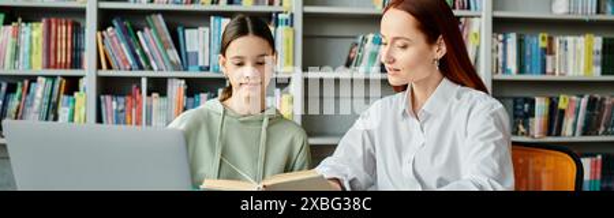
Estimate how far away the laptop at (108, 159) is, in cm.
73.3
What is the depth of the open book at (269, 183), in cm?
83.3
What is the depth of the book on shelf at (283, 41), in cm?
250.2
